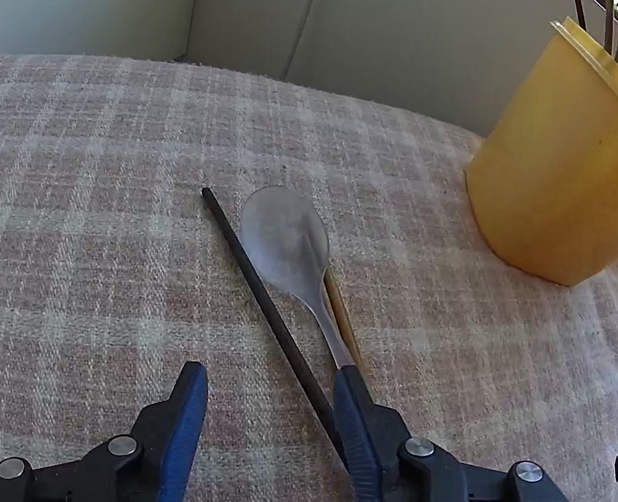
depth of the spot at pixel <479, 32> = 31.4 centimetres
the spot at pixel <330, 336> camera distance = 15.3 centimetres
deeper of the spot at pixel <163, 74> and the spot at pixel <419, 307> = The spot at pixel <163, 74>
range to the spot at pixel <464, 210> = 23.6 centimetres
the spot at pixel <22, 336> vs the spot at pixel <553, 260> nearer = The spot at pixel <22, 336>
